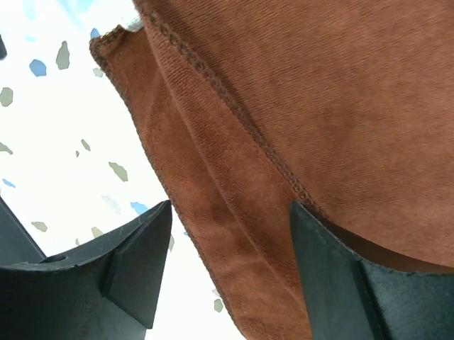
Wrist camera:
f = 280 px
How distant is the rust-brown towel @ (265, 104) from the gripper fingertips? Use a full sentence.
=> The gap between the jaw tips and the rust-brown towel @ (265, 104) is about 0.057 metres.
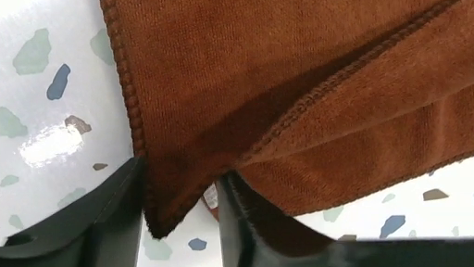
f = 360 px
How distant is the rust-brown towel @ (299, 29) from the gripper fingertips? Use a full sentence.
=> The gap between the jaw tips and the rust-brown towel @ (299, 29) is about 0.077 metres.
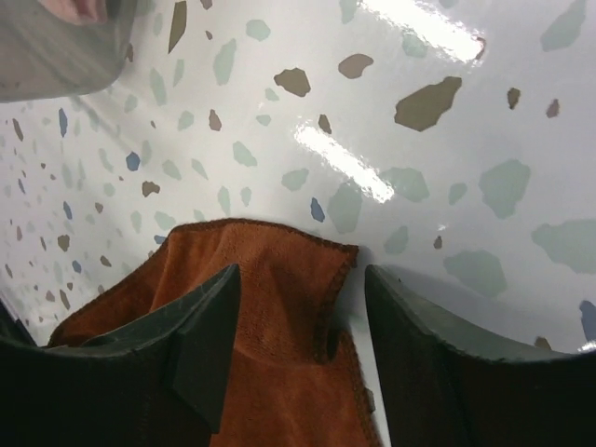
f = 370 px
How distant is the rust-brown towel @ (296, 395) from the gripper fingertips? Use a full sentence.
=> The gap between the jaw tips and the rust-brown towel @ (296, 395) is about 0.086 metres.
